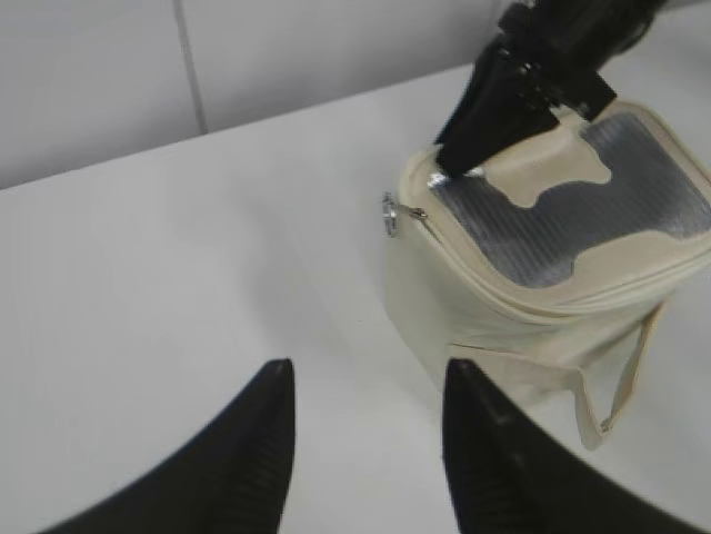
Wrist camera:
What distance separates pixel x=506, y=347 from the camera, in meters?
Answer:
approx. 0.324 m
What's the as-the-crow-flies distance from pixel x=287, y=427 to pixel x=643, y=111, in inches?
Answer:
approx. 14.0 in
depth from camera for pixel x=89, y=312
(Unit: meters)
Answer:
approx. 0.441 m
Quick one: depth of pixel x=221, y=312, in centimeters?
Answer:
approx. 44.2 cm
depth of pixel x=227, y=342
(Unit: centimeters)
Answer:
approx. 42.4 cm
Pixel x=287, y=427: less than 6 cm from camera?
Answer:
no
